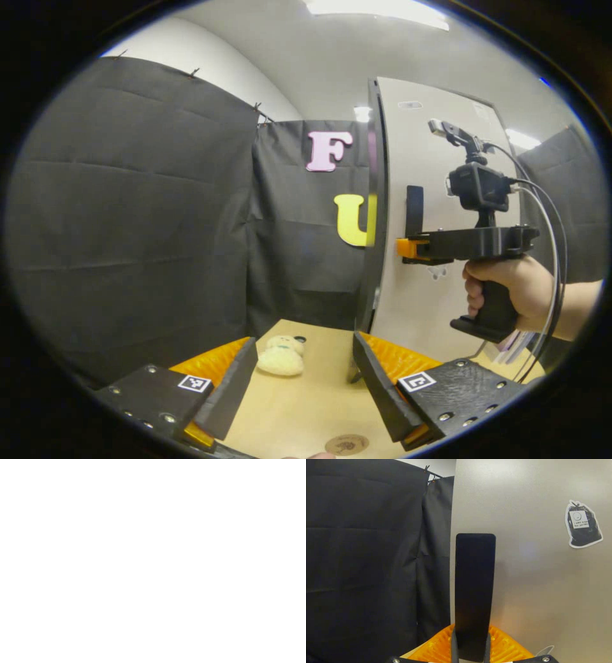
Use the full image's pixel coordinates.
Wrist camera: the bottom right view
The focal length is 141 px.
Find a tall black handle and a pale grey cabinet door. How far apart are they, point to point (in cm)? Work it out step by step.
Tall black handle: pixel (474, 594), depth: about 11.4 cm
Pale grey cabinet door: pixel (549, 577), depth: about 13.2 cm
Offset across the image: about 8.0 cm
Depth offset = 13.2 - 11.4 = 1.8 cm
Straight-line distance = sqrt(offset across the image^2 + depth offset^2) = sqrt(8.0^2 + 1.8^2) = 8.2 cm
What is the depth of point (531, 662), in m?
0.060
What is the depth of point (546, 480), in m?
0.121
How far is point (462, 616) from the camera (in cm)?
11.8
